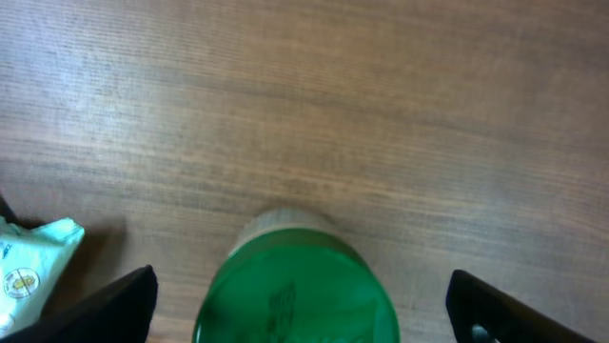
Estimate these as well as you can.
> how far ahead of the gripper tips is the packet at pixel (36,251) along its axis
Measure in m. Digits only.
0.039
> In this wrist-cam shot, is the packet at pixel (36,251) on the left or the right side of the fingers?
left
